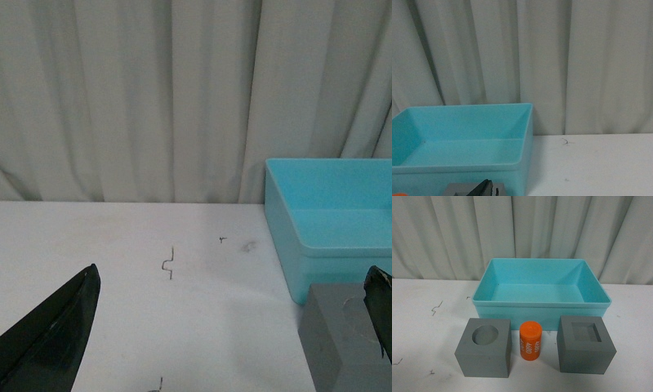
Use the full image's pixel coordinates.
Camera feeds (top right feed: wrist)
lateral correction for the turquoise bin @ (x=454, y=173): left
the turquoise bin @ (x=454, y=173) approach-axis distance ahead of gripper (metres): 0.208
